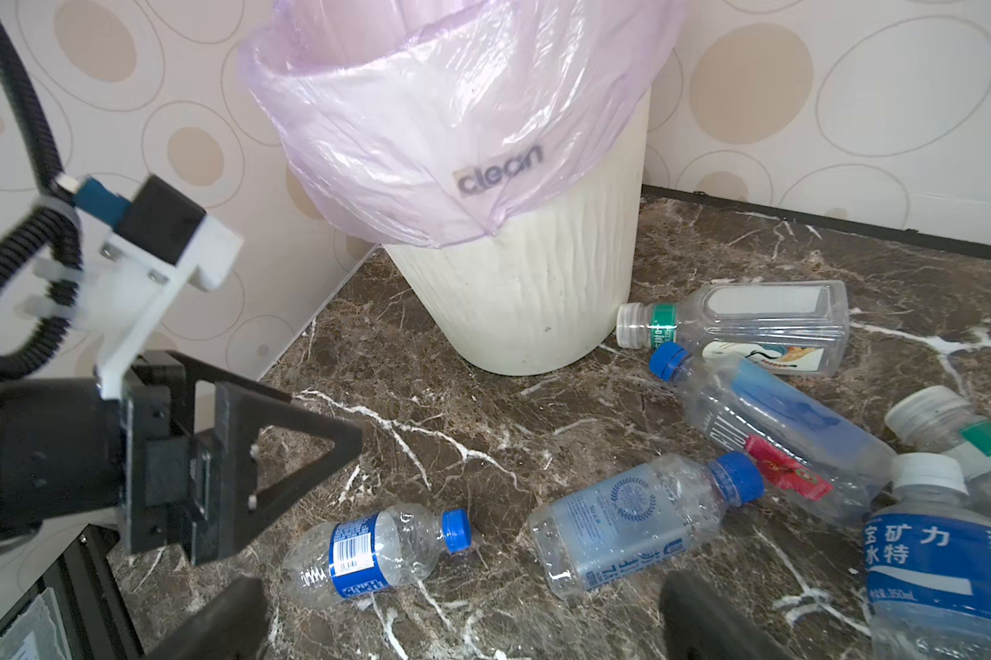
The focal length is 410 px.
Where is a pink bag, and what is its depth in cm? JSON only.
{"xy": [446, 110], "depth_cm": 19.2}
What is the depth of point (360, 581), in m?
0.33
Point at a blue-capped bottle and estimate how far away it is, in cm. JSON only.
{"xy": [385, 550], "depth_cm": 32.5}
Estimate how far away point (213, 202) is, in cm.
49.8
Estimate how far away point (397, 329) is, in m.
0.52
